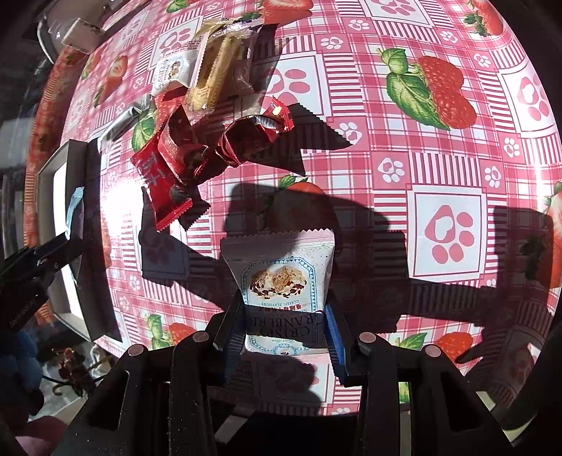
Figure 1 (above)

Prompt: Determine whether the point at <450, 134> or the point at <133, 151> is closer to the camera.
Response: The point at <450, 134>.

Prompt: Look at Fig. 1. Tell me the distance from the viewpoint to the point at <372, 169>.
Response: Around 6.5 inches.

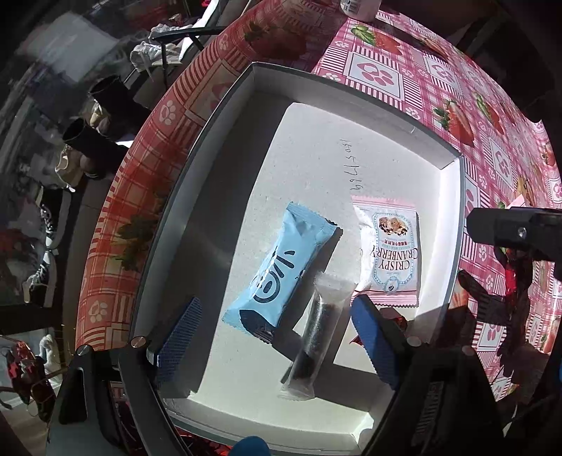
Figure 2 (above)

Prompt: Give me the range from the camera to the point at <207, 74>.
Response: Around 5.3 inches.

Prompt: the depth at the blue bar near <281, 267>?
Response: Around 5.2 inches.

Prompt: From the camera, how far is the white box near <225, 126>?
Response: Around 5.7 inches.

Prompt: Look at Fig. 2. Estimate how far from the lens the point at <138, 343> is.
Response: Around 2.6 inches.

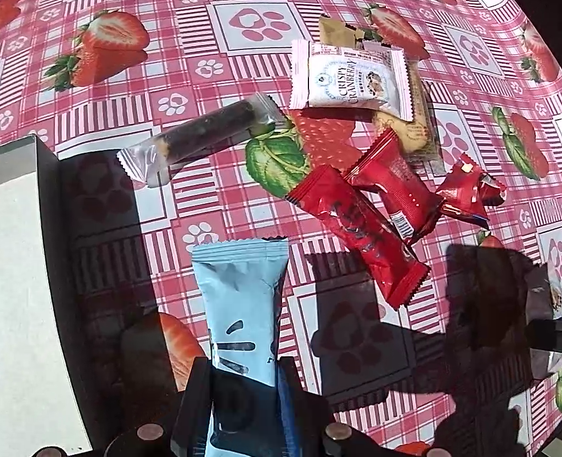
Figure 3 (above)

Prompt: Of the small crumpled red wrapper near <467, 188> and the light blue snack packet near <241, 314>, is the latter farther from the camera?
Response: No.

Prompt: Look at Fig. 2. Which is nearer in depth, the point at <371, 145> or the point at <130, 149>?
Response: The point at <130, 149>.

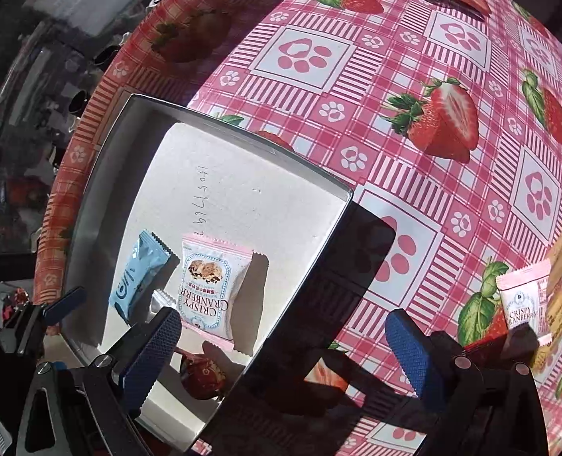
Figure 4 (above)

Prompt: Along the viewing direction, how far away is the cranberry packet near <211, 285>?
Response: Around 6.2 inches.

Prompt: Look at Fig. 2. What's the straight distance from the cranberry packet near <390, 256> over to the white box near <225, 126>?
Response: Around 5.9 inches.

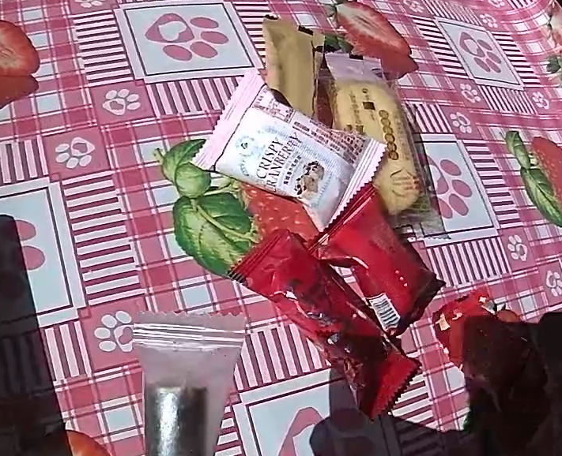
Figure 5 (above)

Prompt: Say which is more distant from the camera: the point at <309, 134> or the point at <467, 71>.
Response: The point at <467, 71>.

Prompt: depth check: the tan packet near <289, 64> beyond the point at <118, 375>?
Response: Yes.

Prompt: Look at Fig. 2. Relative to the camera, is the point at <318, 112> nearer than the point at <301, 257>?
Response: No.

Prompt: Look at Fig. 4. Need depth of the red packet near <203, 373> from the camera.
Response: Around 6.3 inches.

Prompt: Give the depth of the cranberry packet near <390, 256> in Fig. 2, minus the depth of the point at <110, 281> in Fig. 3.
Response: -1.3 inches.

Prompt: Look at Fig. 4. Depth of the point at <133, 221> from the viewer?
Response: Around 7.7 inches.

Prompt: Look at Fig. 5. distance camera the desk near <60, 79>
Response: Around 9.2 inches.

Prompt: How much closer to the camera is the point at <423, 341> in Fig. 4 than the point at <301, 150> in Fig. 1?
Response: 4.1 inches.

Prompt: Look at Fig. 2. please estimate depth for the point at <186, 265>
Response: Around 5.7 inches.

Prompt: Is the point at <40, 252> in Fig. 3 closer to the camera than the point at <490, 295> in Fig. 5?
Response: Yes.

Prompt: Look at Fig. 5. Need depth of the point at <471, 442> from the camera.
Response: Around 8.9 inches.

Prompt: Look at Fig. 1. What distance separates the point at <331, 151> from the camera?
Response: Around 6.8 inches.

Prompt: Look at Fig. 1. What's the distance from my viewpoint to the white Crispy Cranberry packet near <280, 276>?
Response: Around 3.8 inches.

